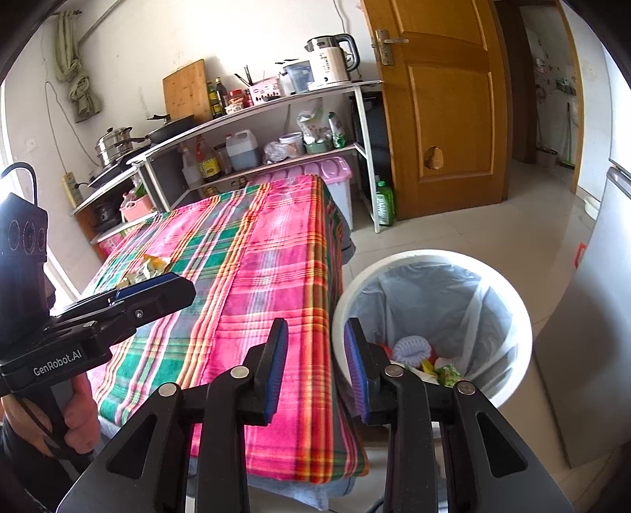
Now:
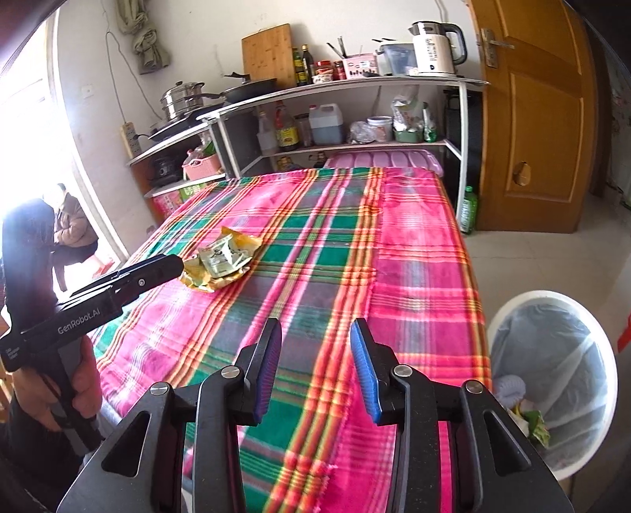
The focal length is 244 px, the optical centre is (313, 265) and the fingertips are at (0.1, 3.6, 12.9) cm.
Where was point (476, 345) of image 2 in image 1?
[308, 300]
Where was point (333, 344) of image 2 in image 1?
[204, 317]
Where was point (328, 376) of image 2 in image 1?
[199, 337]
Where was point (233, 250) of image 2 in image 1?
[150, 270]
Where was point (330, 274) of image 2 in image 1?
[211, 272]
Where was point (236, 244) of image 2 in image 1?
[153, 265]
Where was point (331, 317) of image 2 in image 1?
[206, 300]
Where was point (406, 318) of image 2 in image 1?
[255, 291]
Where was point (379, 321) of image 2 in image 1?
[235, 296]
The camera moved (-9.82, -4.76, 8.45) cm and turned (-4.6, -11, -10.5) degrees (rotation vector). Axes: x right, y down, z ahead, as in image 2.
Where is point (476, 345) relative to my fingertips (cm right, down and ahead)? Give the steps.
In image 1: (308, 300)
Lens distortion: too large to triangulate
Depth ≈ 16.2 cm
Right of the camera ≈ 13.5 cm
Down from the camera ≈ 6.6 cm
Offset = (right, down, depth) − fingertips = (13.5, 6.6, 16.2) − (0.1, 3.6, 12.9) = (13.4, 3.0, 3.3) cm
Would closing now pinch that exact spot? no
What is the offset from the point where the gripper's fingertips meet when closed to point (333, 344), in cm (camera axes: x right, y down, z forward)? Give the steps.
In image 1: (204, 317)
Lens distortion: too large to triangulate
Depth ≈ 19.7 cm
Right of the camera ≈ 1.6 cm
Down from the camera ≈ 6.6 cm
Offset = (right, down, depth) − fingertips = (1.6, 6.6, 19.7) − (0.1, 3.6, 12.9) = (1.5, 3.0, 6.8) cm
Would closing now pinch that exact spot? no
